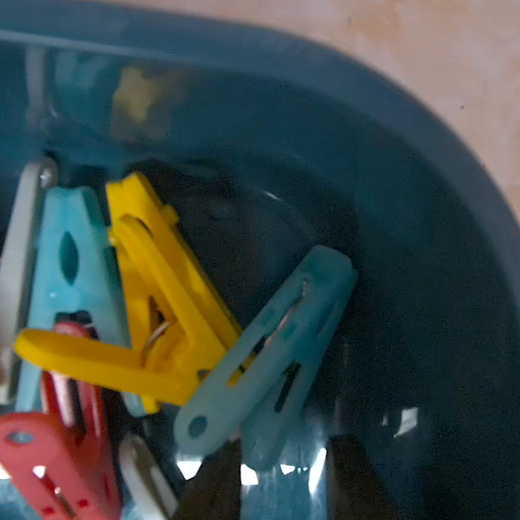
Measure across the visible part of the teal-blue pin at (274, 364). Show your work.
Physical size ~ 2.3 cm
Opposite edges: (240, 336), (308, 392)
Size in the image = sqrt((308 - 240)**2 + (392 - 336)**2) = 88 px
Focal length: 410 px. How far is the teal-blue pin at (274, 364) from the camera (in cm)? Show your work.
Distance = focal length * physical size / size in the image = 410 * 2.3 / 88 = 10.7 cm
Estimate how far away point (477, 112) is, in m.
0.13
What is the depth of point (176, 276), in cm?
10.0
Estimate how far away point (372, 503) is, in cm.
7.1
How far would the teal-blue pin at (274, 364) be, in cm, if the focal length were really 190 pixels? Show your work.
Distance = focal length * physical size / size in the image = 190 * 2.3 / 88 = 5.0 cm
